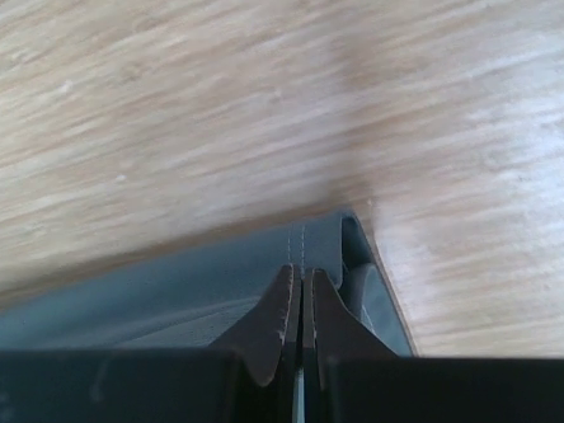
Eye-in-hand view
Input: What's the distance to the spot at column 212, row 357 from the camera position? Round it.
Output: 4 centimeters
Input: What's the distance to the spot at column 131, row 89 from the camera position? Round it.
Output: 20 centimeters
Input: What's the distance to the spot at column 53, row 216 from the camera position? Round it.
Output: 23 centimeters
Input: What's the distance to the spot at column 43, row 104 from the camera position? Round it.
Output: 21 centimeters
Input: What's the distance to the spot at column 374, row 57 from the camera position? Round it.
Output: 17 centimeters
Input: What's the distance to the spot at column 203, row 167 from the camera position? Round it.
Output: 20 centimeters
